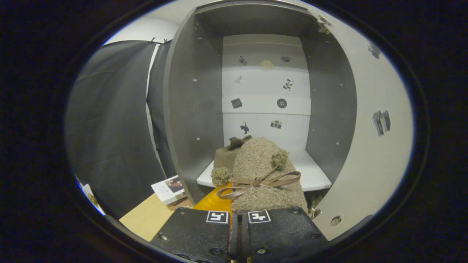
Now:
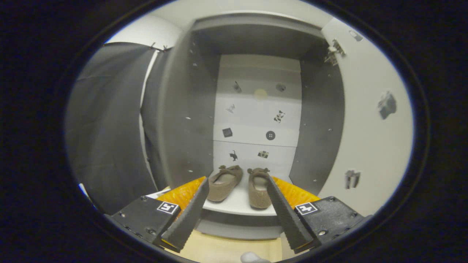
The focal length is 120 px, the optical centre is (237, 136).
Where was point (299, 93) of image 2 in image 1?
[304, 63]
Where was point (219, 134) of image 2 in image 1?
[228, 106]
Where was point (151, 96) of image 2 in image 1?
[156, 85]
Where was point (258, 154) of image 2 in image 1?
[270, 124]
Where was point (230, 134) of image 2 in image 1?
[239, 105]
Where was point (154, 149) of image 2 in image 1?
[163, 136]
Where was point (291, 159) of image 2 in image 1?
[305, 130]
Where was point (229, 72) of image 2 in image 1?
[232, 48]
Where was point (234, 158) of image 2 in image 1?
[245, 131]
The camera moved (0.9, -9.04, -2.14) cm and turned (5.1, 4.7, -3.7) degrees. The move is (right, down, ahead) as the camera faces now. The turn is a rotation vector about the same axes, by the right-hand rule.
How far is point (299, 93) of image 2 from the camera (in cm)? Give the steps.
Same point in image 1: (304, 63)
Lens distortion: too large to triangulate
Depth by eye ≈ 42.5 cm
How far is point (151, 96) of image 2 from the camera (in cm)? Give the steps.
Same point in image 1: (156, 85)
Lens distortion: too large to triangulate
Depth by eye ≈ 72.9 cm
